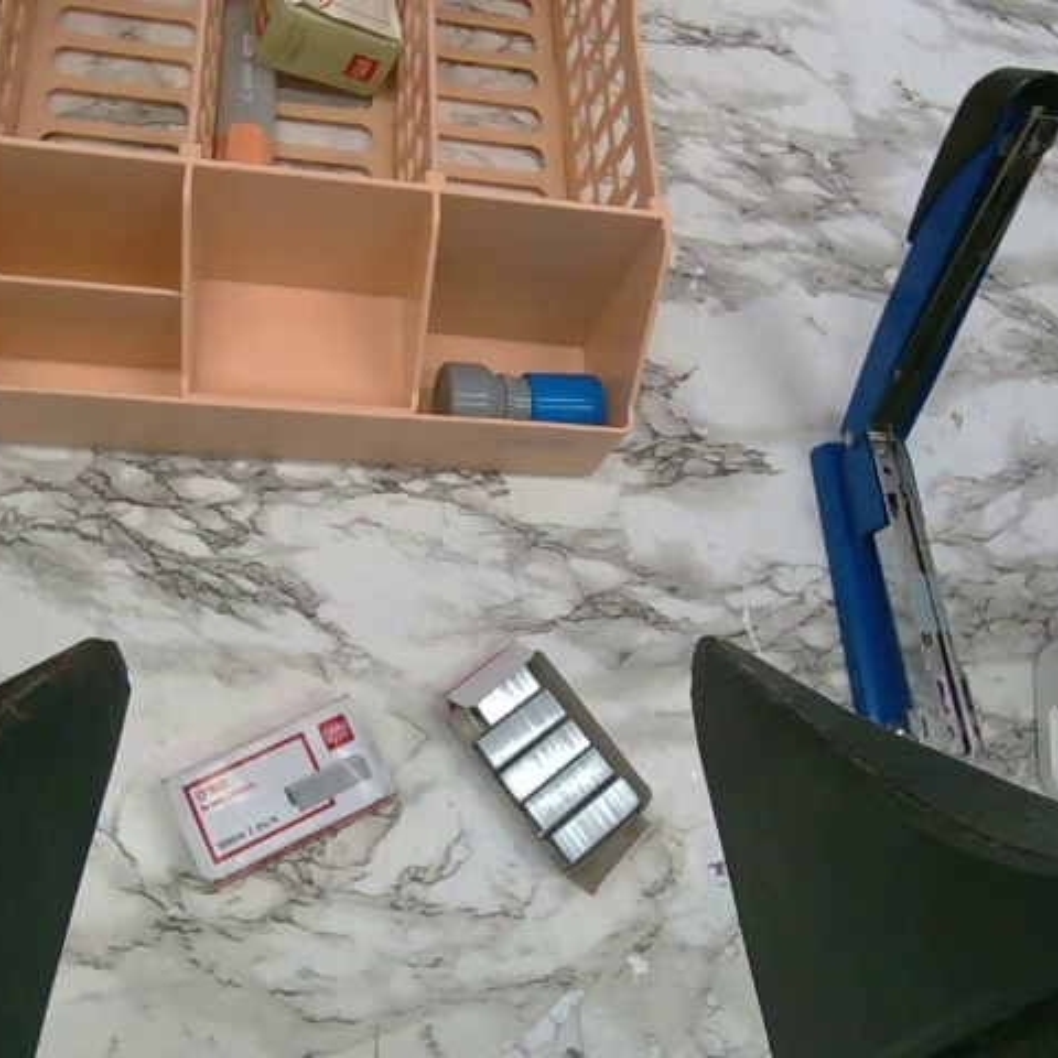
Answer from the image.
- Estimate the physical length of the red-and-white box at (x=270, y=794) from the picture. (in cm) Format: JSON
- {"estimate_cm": 6.7}
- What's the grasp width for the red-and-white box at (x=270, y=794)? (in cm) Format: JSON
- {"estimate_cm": 3.7}
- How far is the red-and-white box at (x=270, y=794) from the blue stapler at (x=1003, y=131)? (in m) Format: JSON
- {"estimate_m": 0.332}
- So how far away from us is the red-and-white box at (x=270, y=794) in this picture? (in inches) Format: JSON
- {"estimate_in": 12.3}
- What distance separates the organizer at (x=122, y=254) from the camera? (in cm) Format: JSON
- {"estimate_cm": 33.9}
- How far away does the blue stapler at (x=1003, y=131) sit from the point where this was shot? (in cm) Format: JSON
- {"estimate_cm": 32.1}
